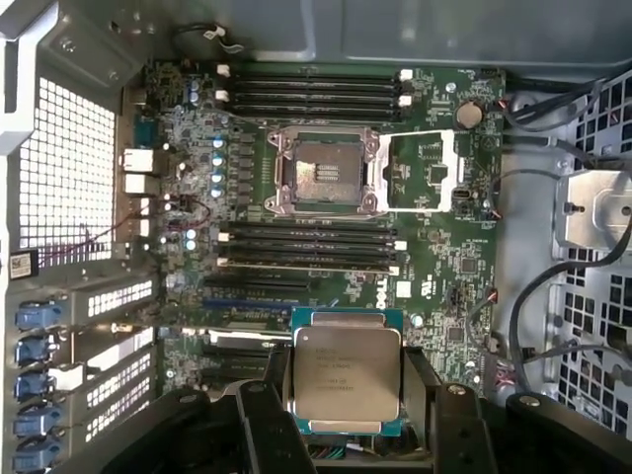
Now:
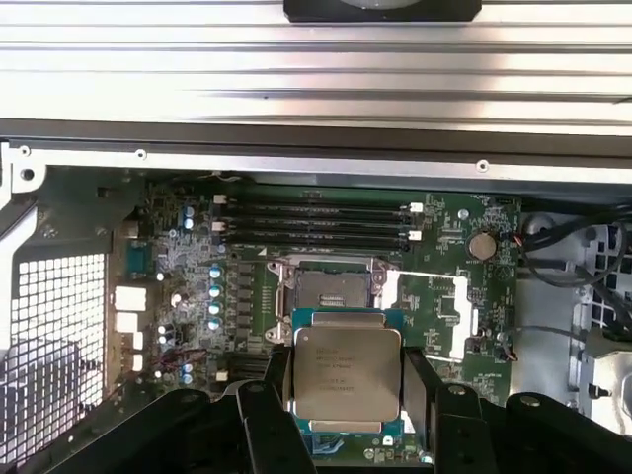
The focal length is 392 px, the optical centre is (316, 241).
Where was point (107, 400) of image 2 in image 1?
[115, 258]
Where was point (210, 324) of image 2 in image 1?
[213, 192]
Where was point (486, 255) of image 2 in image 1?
[472, 123]
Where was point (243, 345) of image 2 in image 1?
[244, 214]
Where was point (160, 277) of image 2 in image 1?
[166, 147]
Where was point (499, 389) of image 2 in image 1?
[486, 254]
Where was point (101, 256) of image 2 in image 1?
[111, 114]
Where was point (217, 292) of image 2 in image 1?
[220, 161]
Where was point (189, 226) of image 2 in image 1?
[194, 100]
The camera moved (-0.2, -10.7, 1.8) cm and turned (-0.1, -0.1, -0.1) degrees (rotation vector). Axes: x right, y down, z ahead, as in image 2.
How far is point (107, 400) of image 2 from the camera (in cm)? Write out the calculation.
In image 1: (115, 258)
Lens distortion: small
With the camera's turn undone = (115, 258) rotated by (0.1, 0.1, 0.1) degrees = (116, 257)
Disparity in y = 257 - 400 = -143 px
Pixels from centre = 257 - 241 = 16 px
Depth = (focal length * move down - pixels from centre * move ahead) / disparity = (392 * (-10.7) - 16 * 1.8) / (-143) = (-4194.4 - 28.8) / (-143) = -4223.2 / (-143) = 29.5 cm
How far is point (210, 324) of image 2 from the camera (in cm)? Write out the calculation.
In image 1: (213, 192)
Lens distortion: small
With the camera's turn undone = (213, 192) rotated by (0.1, 0.1, 0.1) degrees = (214, 191)
Disparity in y = 191 - 324 = -133 px
Pixels from centre = 191 - 241 = -50 px
Depth = (focal length * move down - pixels from centre * move ahead) / disparity = (392 * (-10.7) - (-50) * 1.8) / (-133) = (-4194.4 - (-90)) / (-133) = -4104.4 / (-133) = 30.9 cm
